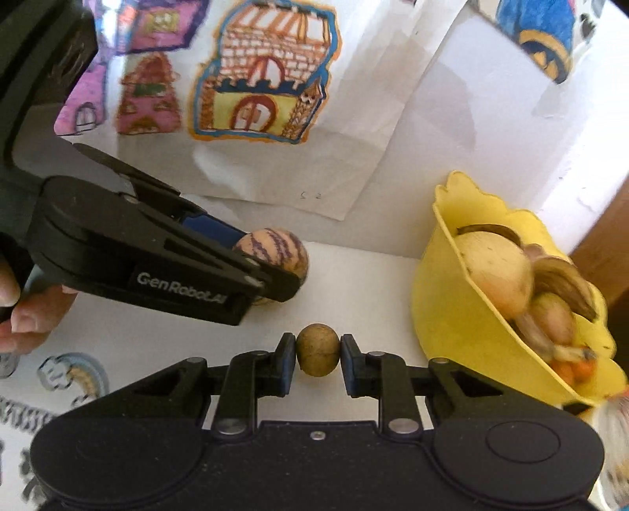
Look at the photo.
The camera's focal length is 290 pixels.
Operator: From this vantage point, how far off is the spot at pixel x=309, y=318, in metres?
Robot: Around 0.203 m.
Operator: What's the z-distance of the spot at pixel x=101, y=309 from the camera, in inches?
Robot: Around 6.0 in.
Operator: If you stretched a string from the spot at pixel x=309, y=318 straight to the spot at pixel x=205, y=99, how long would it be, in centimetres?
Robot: Around 16.1 cm.
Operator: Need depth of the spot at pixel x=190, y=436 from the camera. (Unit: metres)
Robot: Around 0.049 m.
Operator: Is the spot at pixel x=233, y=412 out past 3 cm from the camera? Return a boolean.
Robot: True
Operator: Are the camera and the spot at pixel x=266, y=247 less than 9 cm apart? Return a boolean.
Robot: False
